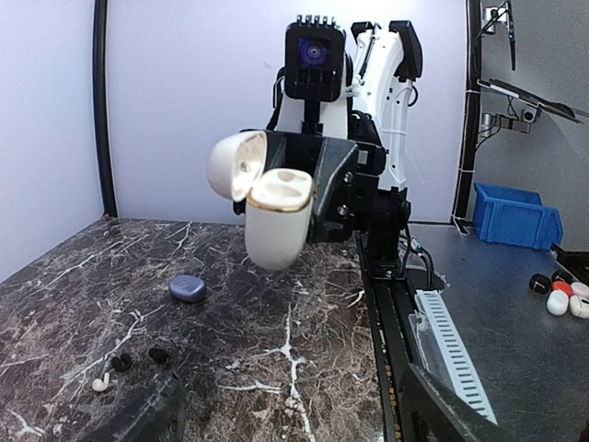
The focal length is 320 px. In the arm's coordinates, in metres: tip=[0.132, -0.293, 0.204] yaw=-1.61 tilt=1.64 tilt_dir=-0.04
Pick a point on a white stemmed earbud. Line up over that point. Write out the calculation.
White stemmed earbud: at (98, 386)
Spot straight below the gripper: below the image
Gap right in the image ≈ -0.215 m
Gap up in the image ≈ 0.129 m
Image right, in the arm's axes = (cos(yaw), sin(yaw)) = (cos(-1.61), sin(-1.61)) = (-0.039, -0.999)
Image up, in the arm's axes = (-sin(yaw), cos(yaw)) = (0.999, -0.039)
Move = gap right × image right + gap up × image up = -0.215 × (-0.039, -0.999) + 0.129 × (0.999, -0.039) = (0.137, 0.210) m
Goal = tip + move = (0.132, -0.293) + (0.137, 0.210) = (0.269, -0.083) m
Distance to move = √(0.137² + 0.210²) = 0.251 m
Already lined up (within 0.02 m)? 0.251 ≥ 0.02, so no
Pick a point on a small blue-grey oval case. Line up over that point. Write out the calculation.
Small blue-grey oval case: at (187, 287)
Spot straight below the gripper: below the image
Gap right in the image ≈ -0.159 m
Gap up in the image ≈ 0.333 m
Image right, in the arm's axes = (cos(yaw), sin(yaw)) = (cos(-1.61), sin(-1.61)) = (-0.039, -0.999)
Image up, in the arm's axes = (-sin(yaw), cos(yaw)) = (0.999, -0.039)
Move = gap right × image right + gap up × image up = -0.159 × (-0.039, -0.999) + 0.333 × (0.999, -0.039) = (0.339, 0.146) m
Goal = tip + move = (0.132, -0.293) + (0.339, 0.146) = (0.471, -0.147) m
Distance to move = √(0.339² + 0.146²) = 0.369 m
Already lined up (within 0.02 m)? 0.369 ≥ 0.02, so no
